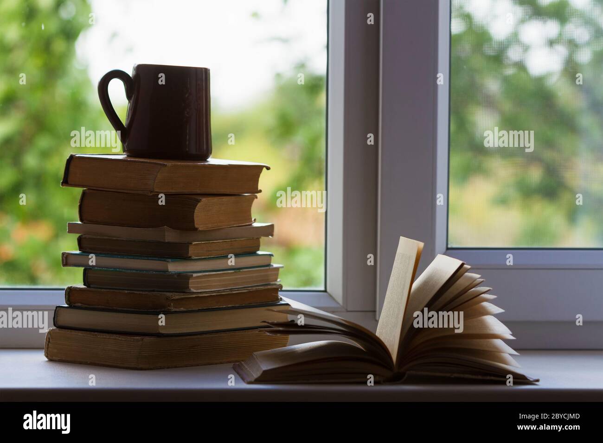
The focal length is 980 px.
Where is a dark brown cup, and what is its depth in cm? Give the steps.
Pixel: (162, 111)
Endpoints: (100, 80), (210, 136)
Span in the image = sqrt((210 - 100)^2 + (136 - 80)^2) = 123 px
Actual span: about 12.9 cm
Depth = focal length * actual span / span in the image = 980 * 12.9 / 123 = 102.8 cm
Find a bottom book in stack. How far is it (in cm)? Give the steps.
Pixel: (163, 326)
Endpoints: (48, 333), (286, 317)
Span in the image = sqrt((286 - 48)^2 + (333 - 317)^2) = 239 px
Actual span: about 24.6 cm
Depth = focal length * actual span / span in the image = 980 * 24.6 / 239 = 100.9 cm
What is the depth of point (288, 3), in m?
1.20
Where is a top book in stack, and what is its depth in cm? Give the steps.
Pixel: (162, 175)
Endpoints: (64, 172), (258, 179)
Span in the image = sqrt((258 - 64)^2 + (179 - 172)^2) = 194 px
Actual span: about 19.8 cm
Depth = focal length * actual span / span in the image = 980 * 19.8 / 194 = 100.0 cm
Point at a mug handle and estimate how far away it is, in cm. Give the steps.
Pixel: (108, 102)
Endpoints: (113, 69), (123, 143)
Span in the image = sqrt((123 - 113)^2 + (143 - 69)^2) = 75 px
Actual span: about 7.9 cm
Depth = focal length * actual span / span in the image = 980 * 7.9 / 75 = 103.2 cm
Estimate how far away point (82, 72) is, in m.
1.19
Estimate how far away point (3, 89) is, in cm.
118.9
